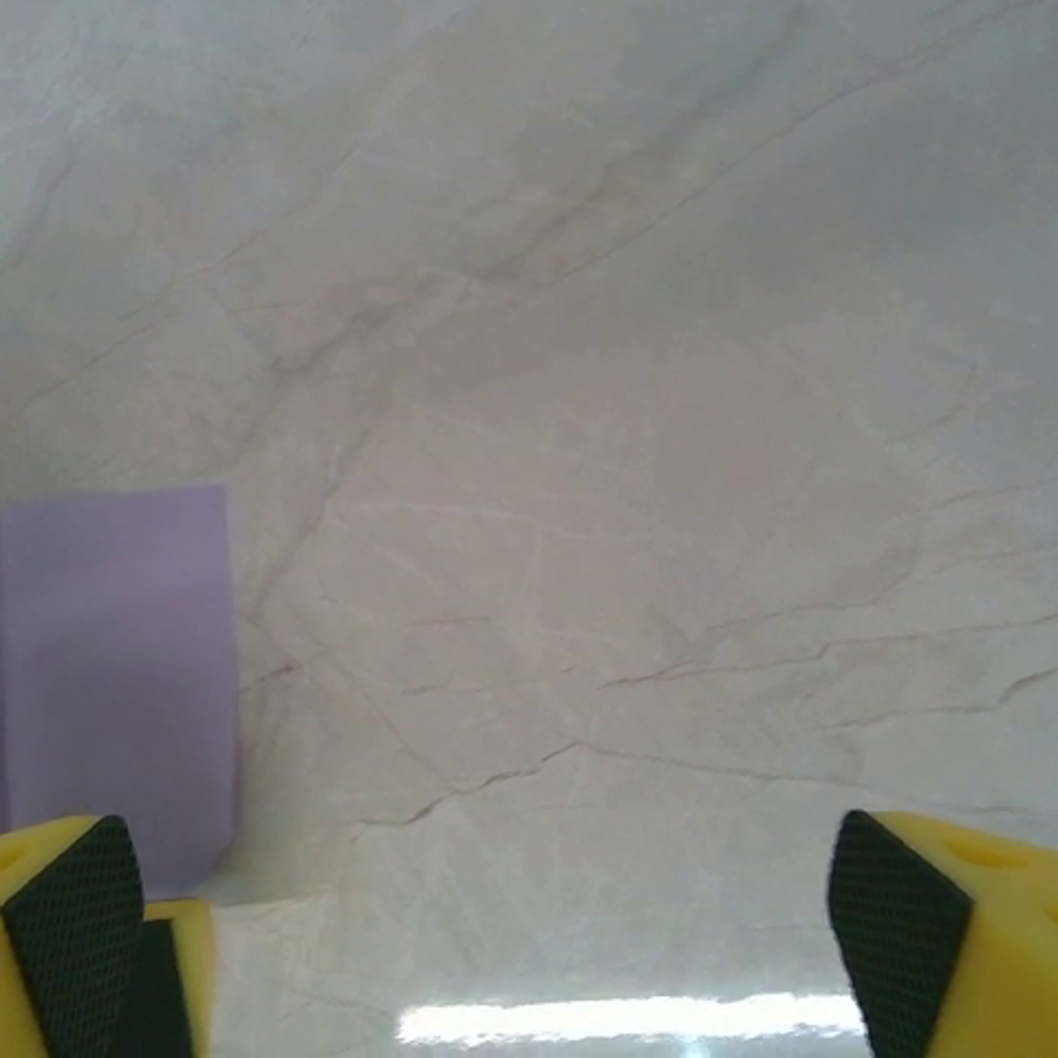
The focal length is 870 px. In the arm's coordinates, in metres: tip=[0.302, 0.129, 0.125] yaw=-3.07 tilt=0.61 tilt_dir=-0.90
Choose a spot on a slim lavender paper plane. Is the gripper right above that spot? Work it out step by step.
Slim lavender paper plane: pixel (71, 618)
Spot straight below the gripper: (667, 698)
Gap right in the picture ≈ -0.185 m
Gap up in the picture ≈ 0.016 m
Picture right, in the arm's axes = (cos(yaw), sin(yaw)) = (cos(-3.07), sin(-3.07)) = (-0.997, -0.072)
Picture up, in the arm's axes = (-sin(yaw), cos(yaw)) = (0.072, -0.997)
Move = gap right × picture right + gap up × picture up = -0.185 × (-0.997, -0.072) + 0.016 × (0.072, -0.997) = (0.186, -0.003) m
Goal = tip + move = (0.302, 0.129) + (0.186, -0.003) = (0.488, 0.126) m
Length of the move = √(0.186² + (-0.003)²) = 0.186 m
Lined up (within 0.02 m)? 0.186 ≥ 0.02, so no
